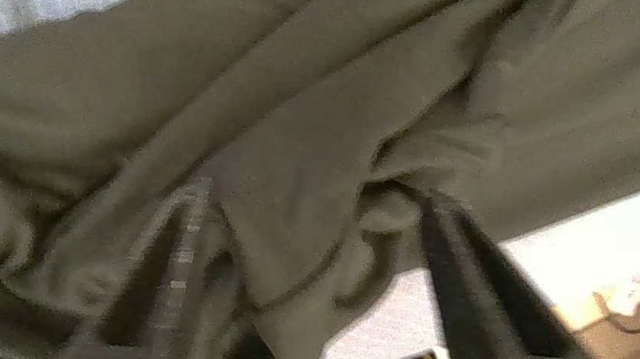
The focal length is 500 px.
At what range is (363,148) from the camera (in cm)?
16.0

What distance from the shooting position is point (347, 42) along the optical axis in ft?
0.556

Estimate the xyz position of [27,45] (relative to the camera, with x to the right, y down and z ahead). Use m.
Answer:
(-0.093, -0.043, 0.152)

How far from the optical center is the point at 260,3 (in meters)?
0.176

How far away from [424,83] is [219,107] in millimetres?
68

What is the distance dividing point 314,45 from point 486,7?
0.209 ft

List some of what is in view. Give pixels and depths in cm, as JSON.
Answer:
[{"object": "garment", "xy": [276, 90], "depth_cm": 16.4}]

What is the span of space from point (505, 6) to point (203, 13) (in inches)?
4.21

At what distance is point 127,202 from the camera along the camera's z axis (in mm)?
149

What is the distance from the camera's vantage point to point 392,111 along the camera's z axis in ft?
0.540

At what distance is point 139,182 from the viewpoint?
15.0 centimetres

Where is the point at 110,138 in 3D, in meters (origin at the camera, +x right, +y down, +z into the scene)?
(-0.069, -0.013, 0.157)

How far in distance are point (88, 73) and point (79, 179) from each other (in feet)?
0.116

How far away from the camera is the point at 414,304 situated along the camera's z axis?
267 millimetres

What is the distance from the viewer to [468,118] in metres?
0.184
